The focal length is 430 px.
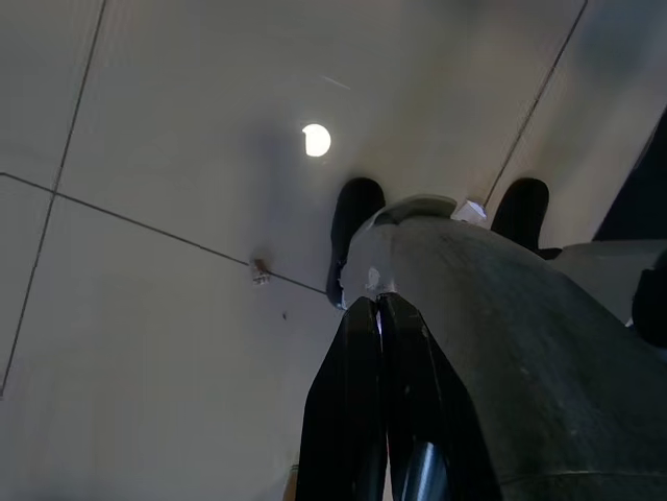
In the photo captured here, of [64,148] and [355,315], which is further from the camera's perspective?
[64,148]

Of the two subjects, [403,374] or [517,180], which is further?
[517,180]

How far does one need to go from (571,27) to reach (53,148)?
0.74 m

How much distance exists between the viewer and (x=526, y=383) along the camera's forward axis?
98mm

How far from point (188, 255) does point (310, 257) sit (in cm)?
18.0

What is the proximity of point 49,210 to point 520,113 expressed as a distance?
0.69m

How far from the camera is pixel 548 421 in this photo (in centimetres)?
9.2

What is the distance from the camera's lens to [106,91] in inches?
22.15

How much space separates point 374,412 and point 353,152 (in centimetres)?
55.2

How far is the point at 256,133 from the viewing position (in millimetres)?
587

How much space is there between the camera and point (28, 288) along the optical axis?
61.2 cm

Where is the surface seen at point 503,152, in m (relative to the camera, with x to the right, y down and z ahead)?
(0.235, -0.136, 0.617)

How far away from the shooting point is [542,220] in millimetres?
639

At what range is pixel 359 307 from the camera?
99 millimetres

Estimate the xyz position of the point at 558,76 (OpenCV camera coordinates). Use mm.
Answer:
(310, -244, 608)

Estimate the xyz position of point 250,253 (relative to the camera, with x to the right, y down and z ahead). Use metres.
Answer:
(-0.137, 0.010, 0.622)

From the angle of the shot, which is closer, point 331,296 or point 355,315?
point 355,315

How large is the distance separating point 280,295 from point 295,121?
25.5 cm

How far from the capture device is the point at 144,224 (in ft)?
1.99

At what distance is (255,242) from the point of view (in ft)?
2.04

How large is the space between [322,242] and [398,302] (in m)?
0.53
